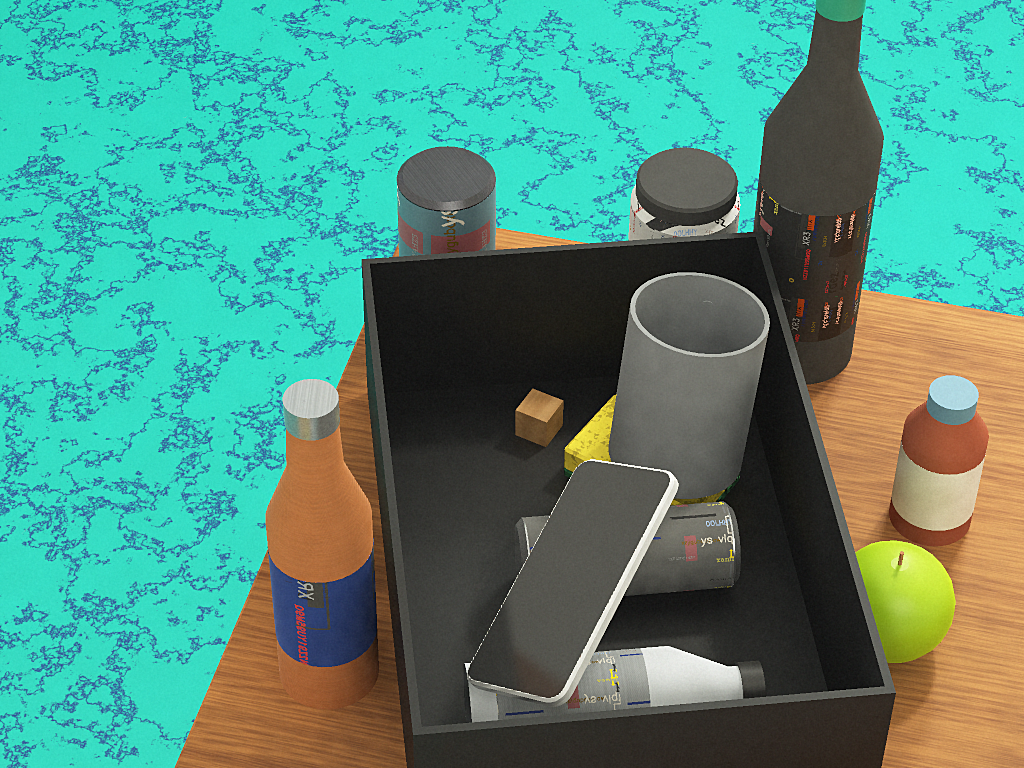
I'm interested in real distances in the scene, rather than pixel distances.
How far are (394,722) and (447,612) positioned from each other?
88 mm

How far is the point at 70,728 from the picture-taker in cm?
247.6

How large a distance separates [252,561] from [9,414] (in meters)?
0.376

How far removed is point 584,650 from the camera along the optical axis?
132.7 centimetres

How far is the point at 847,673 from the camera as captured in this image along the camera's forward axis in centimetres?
138.0

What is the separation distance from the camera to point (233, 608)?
2.594m

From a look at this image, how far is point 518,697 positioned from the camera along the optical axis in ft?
4.389

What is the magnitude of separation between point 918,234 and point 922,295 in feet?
0.378

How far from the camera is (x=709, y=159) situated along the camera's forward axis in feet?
5.258

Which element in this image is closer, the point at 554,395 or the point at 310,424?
the point at 310,424

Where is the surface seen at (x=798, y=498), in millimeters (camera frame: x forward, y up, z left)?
(1480, -71, -177)

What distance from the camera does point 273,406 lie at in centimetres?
281.4

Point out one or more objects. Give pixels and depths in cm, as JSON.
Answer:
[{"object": "block", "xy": [539, 417], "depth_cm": 156.5}, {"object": "bottle", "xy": [939, 465], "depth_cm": 147.3}]

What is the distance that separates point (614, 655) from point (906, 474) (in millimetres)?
239

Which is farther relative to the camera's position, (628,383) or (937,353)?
(937,353)

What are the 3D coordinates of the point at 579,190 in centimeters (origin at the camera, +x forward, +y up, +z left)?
(310.0, 25.0, -8.7)

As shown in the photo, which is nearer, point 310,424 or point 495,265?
point 310,424

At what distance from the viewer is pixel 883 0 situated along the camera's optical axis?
340.6cm
